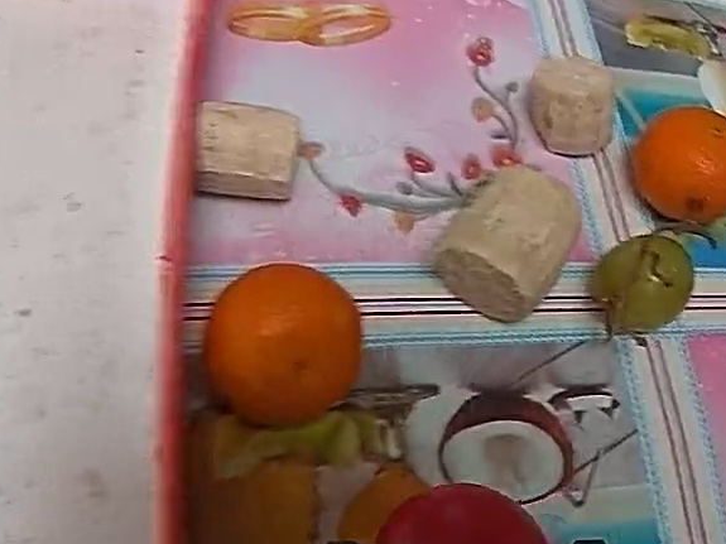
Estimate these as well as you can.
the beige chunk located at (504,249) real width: 3 cm.
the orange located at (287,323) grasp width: 3 cm.
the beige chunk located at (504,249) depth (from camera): 18 cm.
